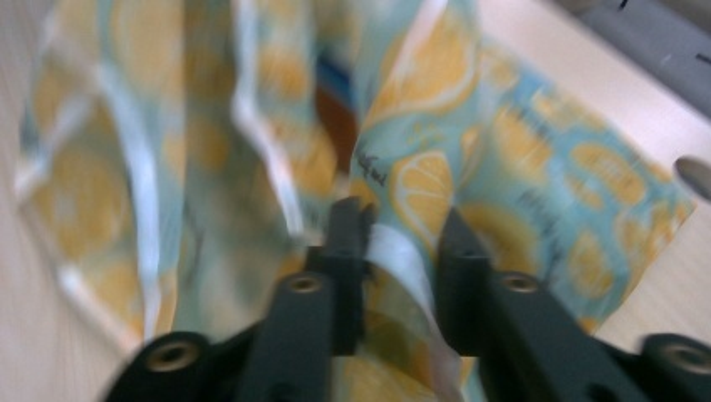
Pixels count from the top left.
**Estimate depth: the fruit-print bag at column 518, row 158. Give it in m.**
Around 0.213 metres.

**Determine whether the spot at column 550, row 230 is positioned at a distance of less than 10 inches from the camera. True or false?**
True.

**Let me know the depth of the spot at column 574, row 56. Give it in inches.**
Somewhere near 14.8 inches.

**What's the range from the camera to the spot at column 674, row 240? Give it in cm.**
About 26.5 centimetres from the camera.

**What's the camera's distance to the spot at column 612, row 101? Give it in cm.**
34.5 centimetres, roughly.

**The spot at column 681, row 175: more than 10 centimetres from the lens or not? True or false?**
True.

